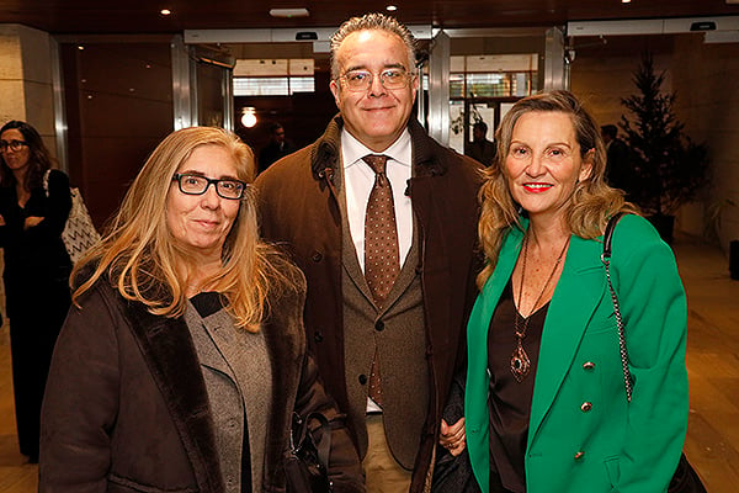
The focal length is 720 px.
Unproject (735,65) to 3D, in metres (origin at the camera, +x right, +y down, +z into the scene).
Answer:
(5.28, -2.60, 10.30)

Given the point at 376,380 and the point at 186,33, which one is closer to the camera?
the point at 376,380

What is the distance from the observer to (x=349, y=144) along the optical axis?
7.90 feet

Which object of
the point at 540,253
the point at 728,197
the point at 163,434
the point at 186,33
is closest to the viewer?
the point at 163,434

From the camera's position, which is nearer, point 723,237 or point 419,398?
point 419,398

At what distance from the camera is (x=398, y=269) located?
2287mm

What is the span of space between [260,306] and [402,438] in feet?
2.51

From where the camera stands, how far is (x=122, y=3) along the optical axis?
251 inches

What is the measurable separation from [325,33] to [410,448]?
6439 mm

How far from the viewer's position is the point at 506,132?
205 cm

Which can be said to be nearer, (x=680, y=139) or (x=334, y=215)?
(x=334, y=215)

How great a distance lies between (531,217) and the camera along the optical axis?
206 centimetres

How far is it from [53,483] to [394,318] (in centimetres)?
108

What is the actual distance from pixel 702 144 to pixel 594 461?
1107 cm

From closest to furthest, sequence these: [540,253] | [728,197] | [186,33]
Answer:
[540,253] → [186,33] → [728,197]

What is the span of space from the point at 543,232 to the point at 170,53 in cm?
716

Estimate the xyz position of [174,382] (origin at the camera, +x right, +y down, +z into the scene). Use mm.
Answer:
(-432, 301, 1582)

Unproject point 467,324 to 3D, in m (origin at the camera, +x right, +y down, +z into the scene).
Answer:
(0.31, 0.25, 2.27)

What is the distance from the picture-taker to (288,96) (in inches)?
333

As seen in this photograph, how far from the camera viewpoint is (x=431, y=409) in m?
2.22

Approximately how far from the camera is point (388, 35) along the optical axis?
2312mm

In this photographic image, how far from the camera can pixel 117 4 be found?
6418 millimetres

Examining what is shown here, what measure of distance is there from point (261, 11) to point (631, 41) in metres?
7.32
